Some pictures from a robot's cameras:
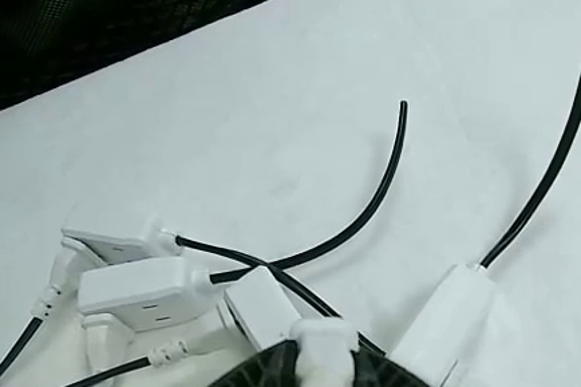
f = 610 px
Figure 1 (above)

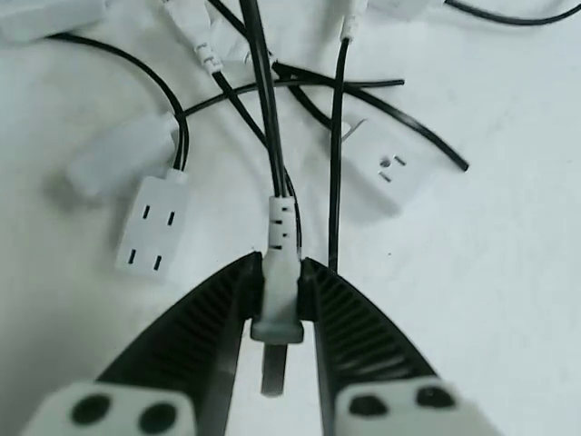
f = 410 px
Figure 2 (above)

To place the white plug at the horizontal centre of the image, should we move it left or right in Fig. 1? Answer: right
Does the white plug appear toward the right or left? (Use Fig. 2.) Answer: left
